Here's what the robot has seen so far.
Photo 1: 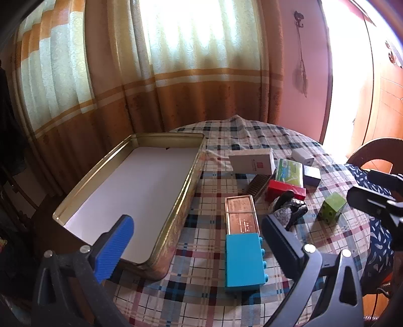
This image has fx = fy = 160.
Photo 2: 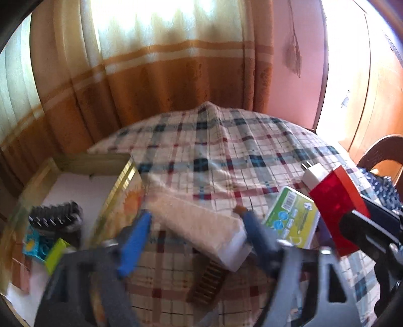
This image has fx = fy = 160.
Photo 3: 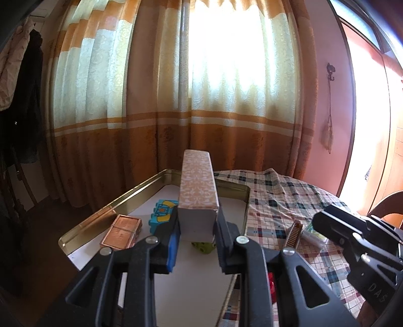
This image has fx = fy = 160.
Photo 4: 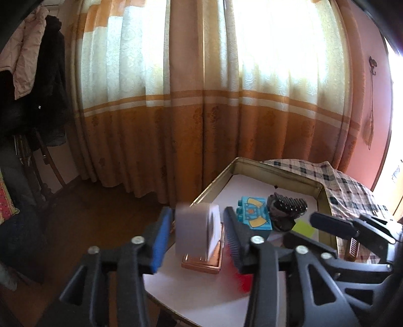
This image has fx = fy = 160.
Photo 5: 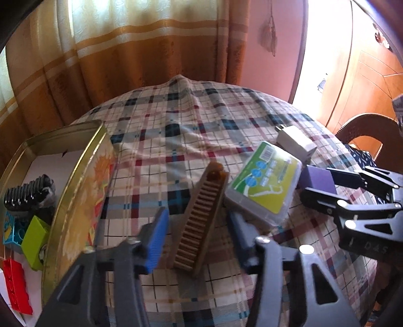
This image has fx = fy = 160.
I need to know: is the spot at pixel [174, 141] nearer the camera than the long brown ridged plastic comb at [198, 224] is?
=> Nope.
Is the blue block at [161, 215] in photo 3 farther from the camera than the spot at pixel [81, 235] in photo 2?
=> Yep.
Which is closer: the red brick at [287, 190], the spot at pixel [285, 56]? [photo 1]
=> The red brick at [287, 190].
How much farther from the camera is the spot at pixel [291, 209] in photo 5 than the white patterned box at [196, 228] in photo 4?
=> 2.3 cm.
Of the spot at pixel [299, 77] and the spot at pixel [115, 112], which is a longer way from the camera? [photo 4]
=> The spot at pixel [115, 112].
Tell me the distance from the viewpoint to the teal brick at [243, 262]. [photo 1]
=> Approx. 13.0 cm.
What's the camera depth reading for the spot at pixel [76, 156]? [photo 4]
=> Approx. 116.4 cm.
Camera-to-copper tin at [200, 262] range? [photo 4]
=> Approx. 14.4 cm.
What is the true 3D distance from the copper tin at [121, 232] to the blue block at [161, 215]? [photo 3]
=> Approx. 6.7 cm.
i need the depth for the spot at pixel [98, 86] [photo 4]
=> Approx. 80.0 cm.
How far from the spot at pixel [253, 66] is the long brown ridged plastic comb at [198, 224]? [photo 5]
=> Approx. 80.8 cm.
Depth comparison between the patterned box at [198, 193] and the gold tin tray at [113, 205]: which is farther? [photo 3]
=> The gold tin tray.
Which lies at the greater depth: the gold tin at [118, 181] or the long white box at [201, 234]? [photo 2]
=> The gold tin.
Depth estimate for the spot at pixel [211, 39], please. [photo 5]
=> Approx. 39.6 cm.
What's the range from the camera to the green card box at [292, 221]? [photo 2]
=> Approx. 11.1 cm.
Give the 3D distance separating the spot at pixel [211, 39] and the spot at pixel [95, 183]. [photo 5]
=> Approx. 57.4 cm.
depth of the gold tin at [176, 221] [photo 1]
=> Approx. 16.9 cm.
